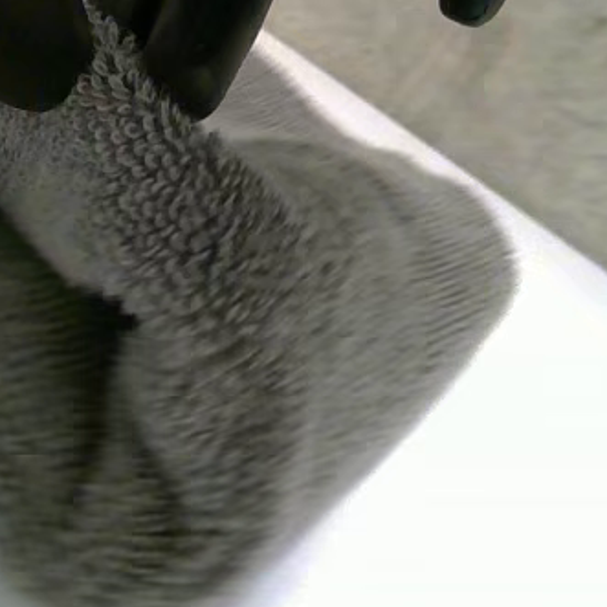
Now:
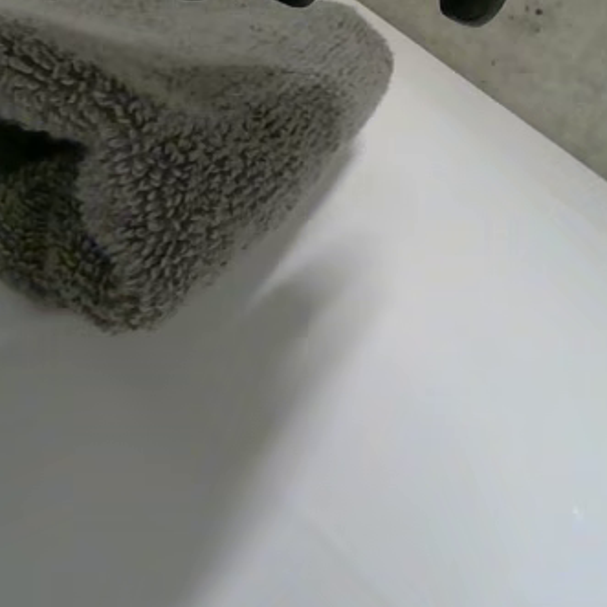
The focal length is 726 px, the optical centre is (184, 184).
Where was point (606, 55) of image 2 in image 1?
out of view
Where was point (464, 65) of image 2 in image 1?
[585, 241]
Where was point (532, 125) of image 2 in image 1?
out of view
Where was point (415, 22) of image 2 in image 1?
[525, 192]
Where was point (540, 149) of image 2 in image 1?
out of view
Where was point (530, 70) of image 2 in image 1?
out of view
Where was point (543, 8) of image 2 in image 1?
out of view
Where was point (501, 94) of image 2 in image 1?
out of view
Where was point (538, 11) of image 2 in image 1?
out of view
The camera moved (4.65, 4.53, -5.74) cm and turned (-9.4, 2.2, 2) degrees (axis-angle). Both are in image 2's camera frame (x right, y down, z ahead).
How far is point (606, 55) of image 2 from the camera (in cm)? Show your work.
Same point in image 1: out of view, so can't triangulate
Estimated depth: about 57.4 cm
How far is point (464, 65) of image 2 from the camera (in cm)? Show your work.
Same point in image 1: (585, 241)
Lens distortion: small
Without the rotation = (585, 241) rotated by (9.4, -2.2, -2) degrees = (550, 108)
Parallax in x = 550 - 464 = 86 px
Pixels from centre = 550 - 184 = 366 px
Depth = (focal length * move right - pixels from centre * move ahead) / parallax = (726 * 4.65 - 366 * (-5.74)) / 86 = (3375.9 - (-2100.84)) / 86 = 5476.74 / 86 = 63.7 cm
